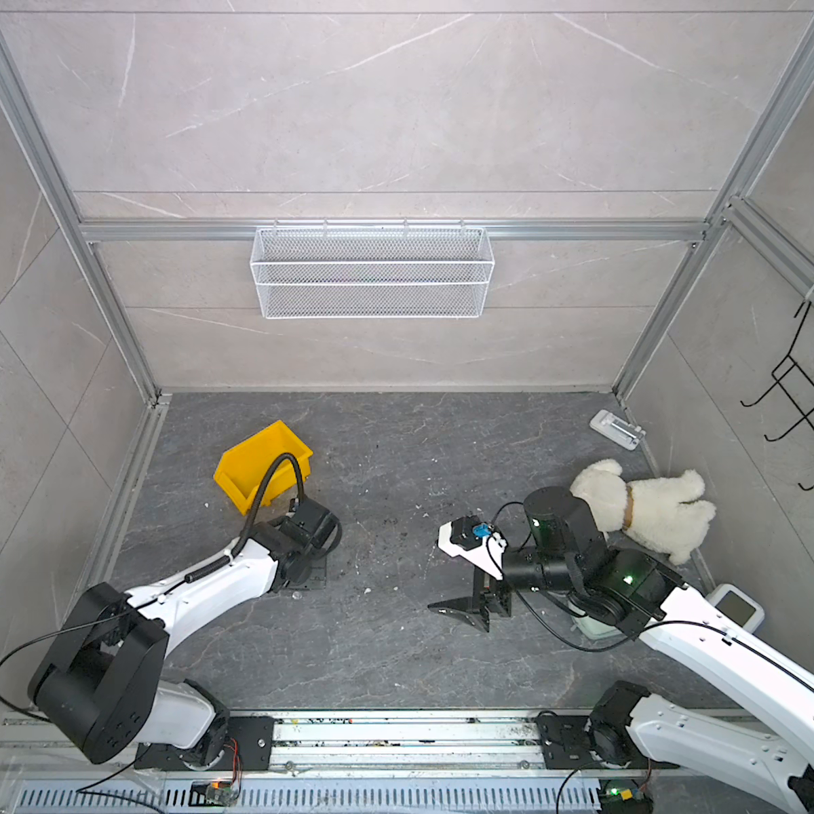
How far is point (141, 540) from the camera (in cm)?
97.7
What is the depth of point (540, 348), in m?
1.176
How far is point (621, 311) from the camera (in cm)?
110.9
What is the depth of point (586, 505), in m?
0.550
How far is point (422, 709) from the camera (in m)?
0.790
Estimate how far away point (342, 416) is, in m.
1.192
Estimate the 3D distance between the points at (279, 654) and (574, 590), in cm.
51.7
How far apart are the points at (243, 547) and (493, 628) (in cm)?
50.3
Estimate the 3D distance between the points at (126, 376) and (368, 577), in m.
0.756
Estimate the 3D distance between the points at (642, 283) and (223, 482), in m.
0.972
